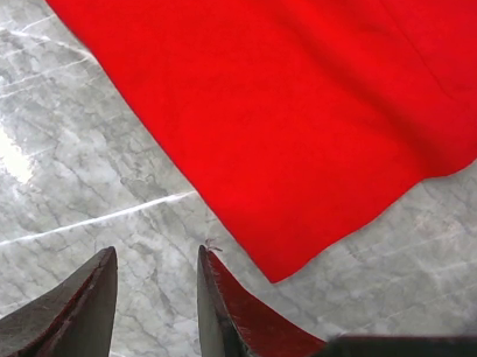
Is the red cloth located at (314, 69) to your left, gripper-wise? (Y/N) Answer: N
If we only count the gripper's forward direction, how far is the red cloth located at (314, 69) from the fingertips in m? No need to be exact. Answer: 0.11
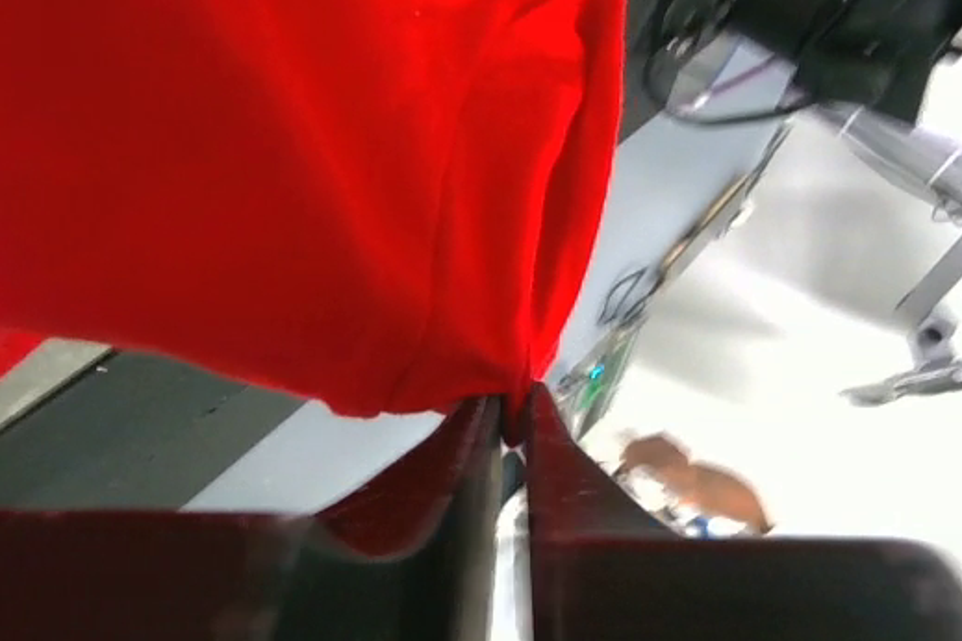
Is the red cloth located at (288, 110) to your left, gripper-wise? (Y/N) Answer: Y
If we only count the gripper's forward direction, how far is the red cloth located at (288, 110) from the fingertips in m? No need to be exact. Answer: 0.07
